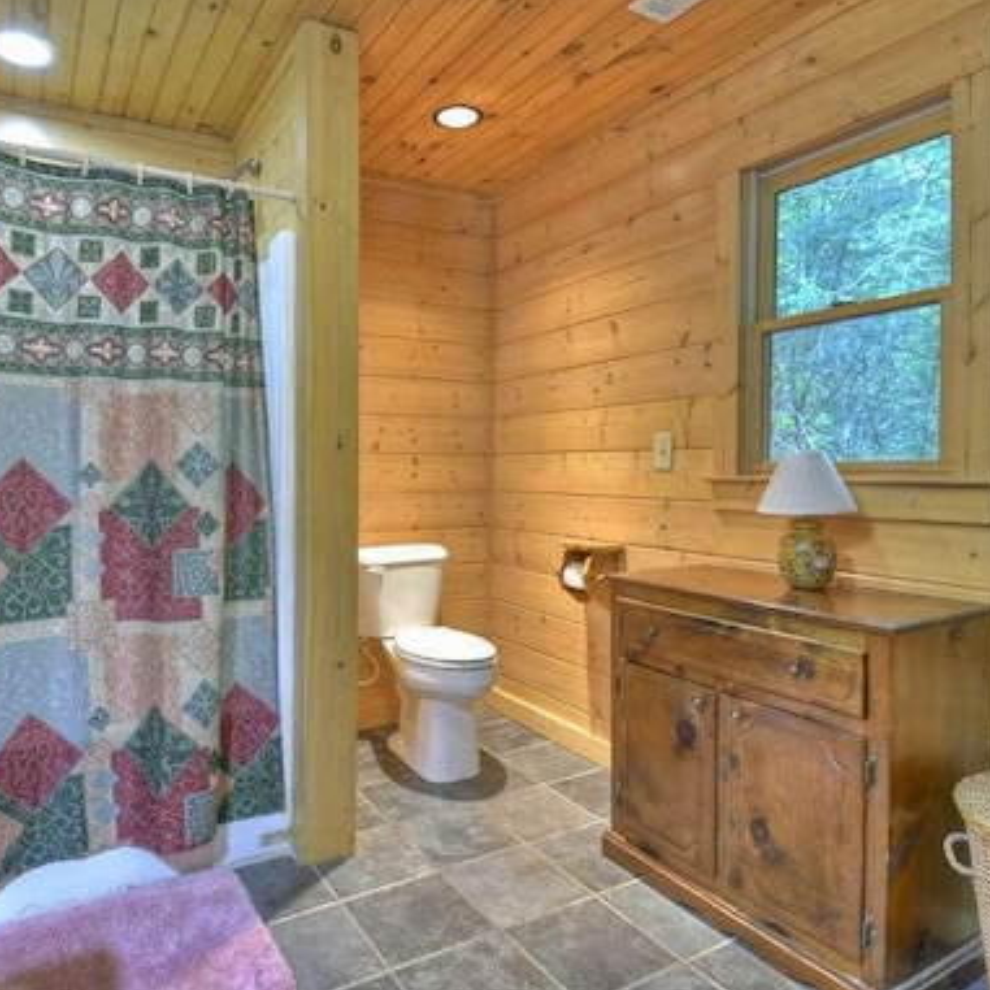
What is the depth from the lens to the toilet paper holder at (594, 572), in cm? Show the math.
Edges: (558, 567), (624, 567)
Physical span across the view ≈ 24.6 cm
Span in pixels = 624 − 558 = 66 px
Focal length ≈ 780 px
Distance from the camera = focal length × physical span / span in pixels = 780 × 24.6 / 66 = 290.7 cm
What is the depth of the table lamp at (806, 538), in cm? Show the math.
Edges: (808, 448), (808, 591)
Physical span across the view ≈ 35.8 cm
Span in pixels = 591 − 448 = 143 px
Distance from the camera = focal length × physical span / span in pixels = 780 × 35.8 / 143 = 195.3 cm
